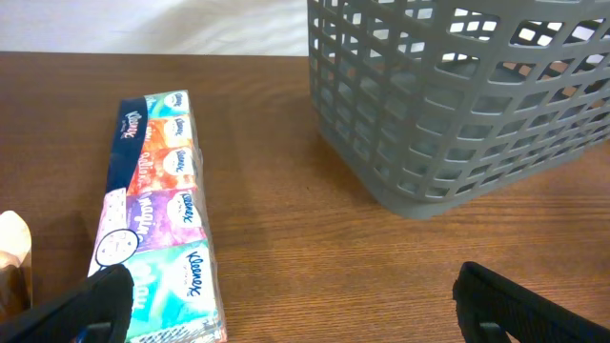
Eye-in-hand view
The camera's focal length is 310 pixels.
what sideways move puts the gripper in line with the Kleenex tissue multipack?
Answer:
10.0 cm to the left, approximately.
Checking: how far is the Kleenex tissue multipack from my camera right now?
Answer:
20.3 cm or so.
